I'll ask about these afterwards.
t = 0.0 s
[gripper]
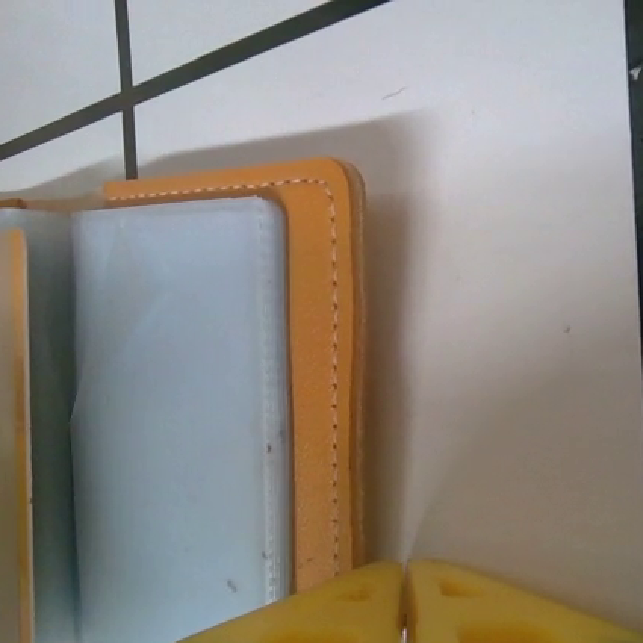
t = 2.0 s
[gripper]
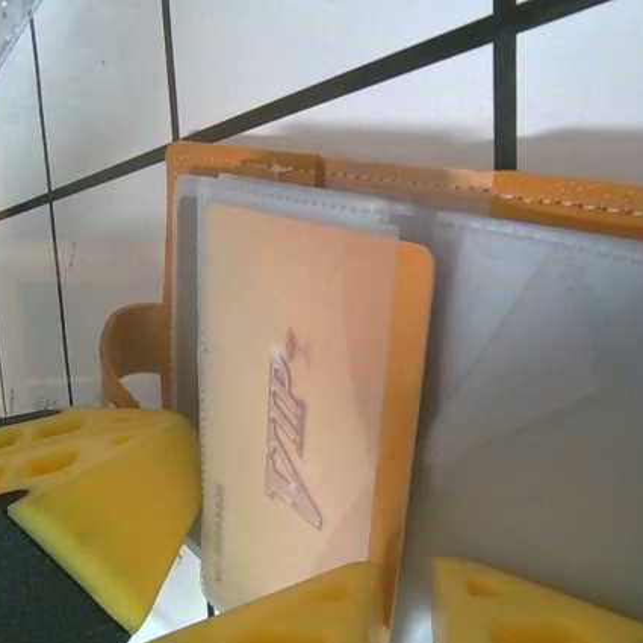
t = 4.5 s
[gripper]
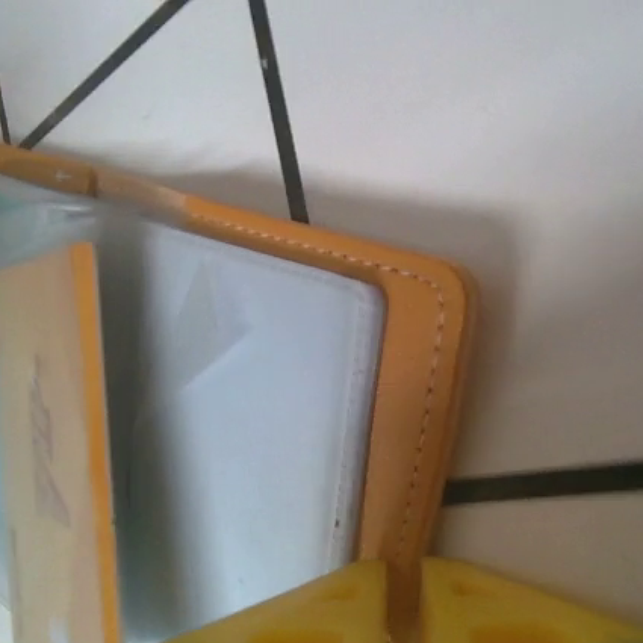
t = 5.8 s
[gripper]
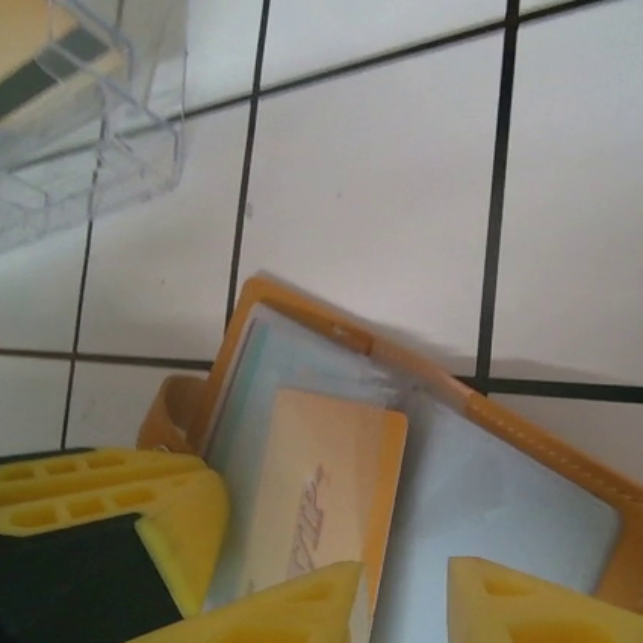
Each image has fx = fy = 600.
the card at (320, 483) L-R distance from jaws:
left 2.2 centimetres
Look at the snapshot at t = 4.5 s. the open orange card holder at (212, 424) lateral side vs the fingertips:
left
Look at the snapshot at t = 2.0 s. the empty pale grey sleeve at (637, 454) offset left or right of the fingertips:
right 2.6 centimetres
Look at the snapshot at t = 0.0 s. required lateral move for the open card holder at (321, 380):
left
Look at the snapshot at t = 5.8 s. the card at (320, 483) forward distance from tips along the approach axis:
6.0 centimetres
